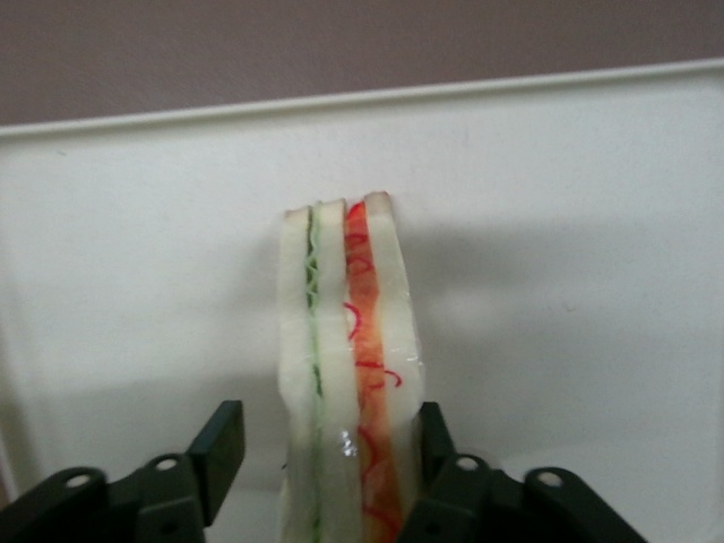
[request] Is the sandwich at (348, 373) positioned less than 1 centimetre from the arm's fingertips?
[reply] no
